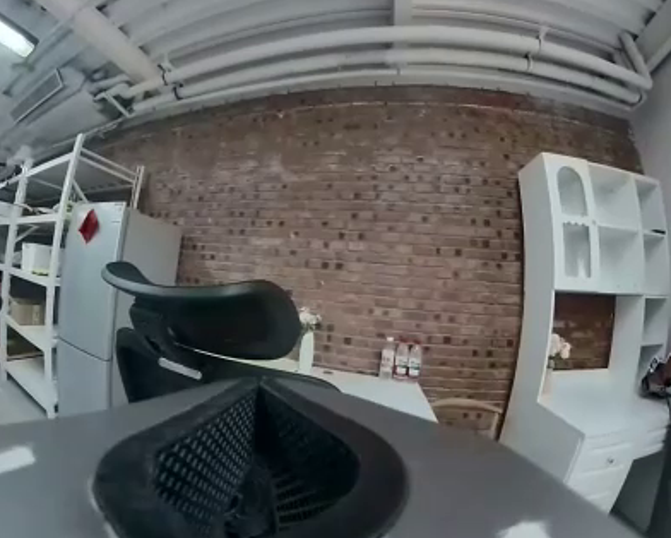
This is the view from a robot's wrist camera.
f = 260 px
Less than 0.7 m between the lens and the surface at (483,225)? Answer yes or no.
No.
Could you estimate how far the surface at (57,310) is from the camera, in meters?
1.06 m.
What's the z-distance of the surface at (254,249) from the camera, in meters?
1.57 m.
